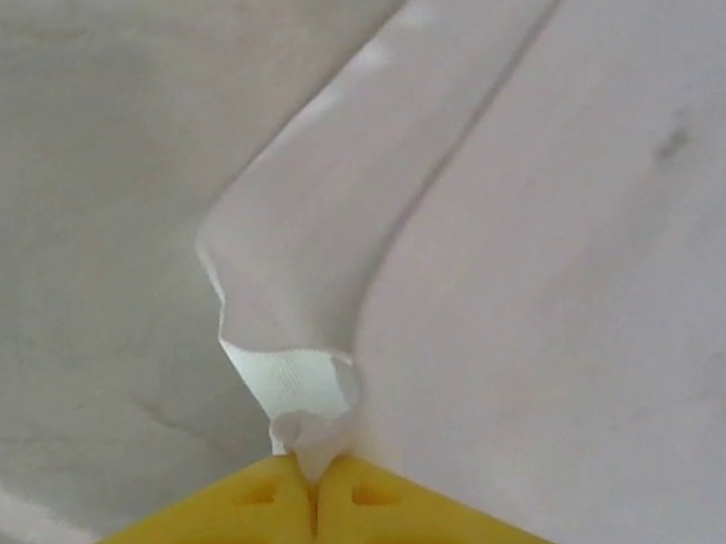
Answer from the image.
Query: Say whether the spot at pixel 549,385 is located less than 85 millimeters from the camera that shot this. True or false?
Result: false
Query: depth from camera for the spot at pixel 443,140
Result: 16 centimeters
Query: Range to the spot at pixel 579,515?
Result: 21 centimeters
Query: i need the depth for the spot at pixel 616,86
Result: 18 centimeters
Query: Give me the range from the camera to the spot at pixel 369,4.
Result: 15 centimeters
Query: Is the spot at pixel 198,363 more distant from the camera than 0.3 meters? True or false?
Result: false
